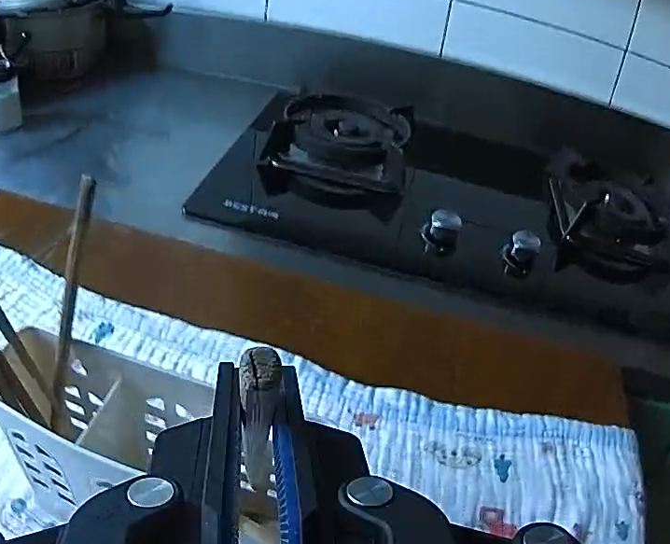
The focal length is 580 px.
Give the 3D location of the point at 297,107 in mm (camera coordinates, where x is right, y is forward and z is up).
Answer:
(-54, 846, 248)

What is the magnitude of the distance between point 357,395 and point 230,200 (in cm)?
33.7

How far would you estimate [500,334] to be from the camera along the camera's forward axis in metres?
0.595

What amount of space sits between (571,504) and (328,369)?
25.2cm

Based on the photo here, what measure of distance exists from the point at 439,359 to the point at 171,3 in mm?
789

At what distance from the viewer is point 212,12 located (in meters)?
0.989

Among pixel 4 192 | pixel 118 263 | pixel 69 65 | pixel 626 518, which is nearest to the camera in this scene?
pixel 626 518

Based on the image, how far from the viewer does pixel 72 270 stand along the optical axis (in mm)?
281

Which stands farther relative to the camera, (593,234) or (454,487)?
(593,234)

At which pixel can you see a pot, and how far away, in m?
(50, 29), 0.849 m

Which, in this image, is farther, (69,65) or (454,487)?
(69,65)

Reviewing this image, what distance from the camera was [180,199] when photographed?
0.712m

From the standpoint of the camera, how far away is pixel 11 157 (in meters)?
0.729

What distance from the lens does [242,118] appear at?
91.1 centimetres

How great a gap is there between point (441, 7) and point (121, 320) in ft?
2.469

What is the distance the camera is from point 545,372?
55.9cm

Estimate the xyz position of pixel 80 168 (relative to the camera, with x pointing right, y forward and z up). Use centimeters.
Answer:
(-34.9, 73.0, 14.2)

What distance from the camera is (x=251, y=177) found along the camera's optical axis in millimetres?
770

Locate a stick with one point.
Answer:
(259,369)
